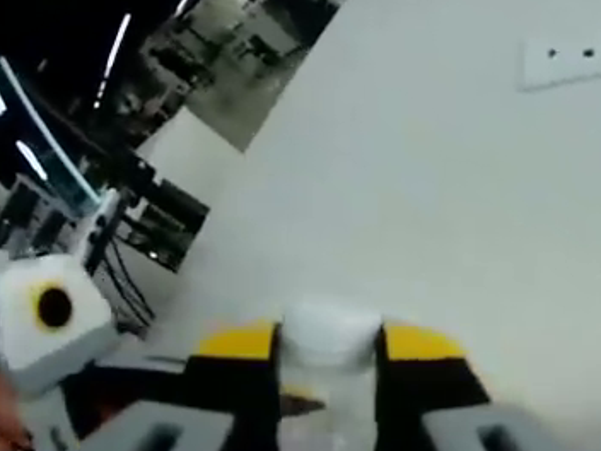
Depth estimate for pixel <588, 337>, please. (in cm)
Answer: ~11.9 cm
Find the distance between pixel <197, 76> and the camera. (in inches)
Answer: ~201.3 in
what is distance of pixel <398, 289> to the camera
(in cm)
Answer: ~22.3 cm
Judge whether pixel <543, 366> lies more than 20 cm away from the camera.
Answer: No
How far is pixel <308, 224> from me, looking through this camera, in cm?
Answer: ~33.9 cm
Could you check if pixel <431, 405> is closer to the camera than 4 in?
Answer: Yes
